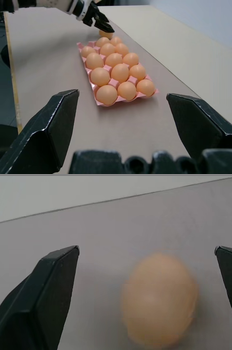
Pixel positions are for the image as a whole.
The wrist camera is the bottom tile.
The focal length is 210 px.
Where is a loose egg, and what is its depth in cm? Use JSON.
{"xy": [159, 299], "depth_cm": 9.9}
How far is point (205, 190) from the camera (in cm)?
17.9
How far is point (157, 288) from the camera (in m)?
0.101
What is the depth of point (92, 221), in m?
0.166
